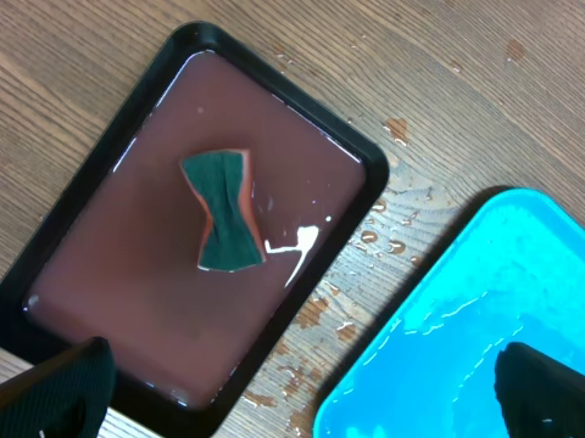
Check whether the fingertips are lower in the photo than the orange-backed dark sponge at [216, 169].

yes

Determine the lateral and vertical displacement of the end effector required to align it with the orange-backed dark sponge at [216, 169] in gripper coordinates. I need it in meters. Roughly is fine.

left: 0.07 m, then down: 0.02 m

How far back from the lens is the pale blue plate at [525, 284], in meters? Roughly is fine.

0.37 m

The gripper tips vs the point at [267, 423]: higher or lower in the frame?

higher

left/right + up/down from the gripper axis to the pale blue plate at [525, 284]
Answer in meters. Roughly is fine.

right: 0.21 m, then down: 0.14 m

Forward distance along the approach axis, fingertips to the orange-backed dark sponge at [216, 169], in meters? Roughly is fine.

0.21 m

